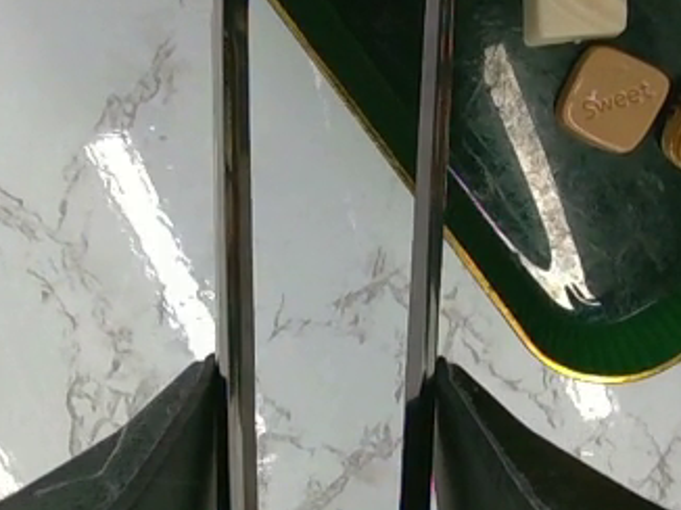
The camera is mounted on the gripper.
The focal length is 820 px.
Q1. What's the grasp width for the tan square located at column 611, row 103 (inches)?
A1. 1.0 inches

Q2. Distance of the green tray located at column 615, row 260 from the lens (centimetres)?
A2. 24.9 centimetres

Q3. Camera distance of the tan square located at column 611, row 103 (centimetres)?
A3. 22.5 centimetres

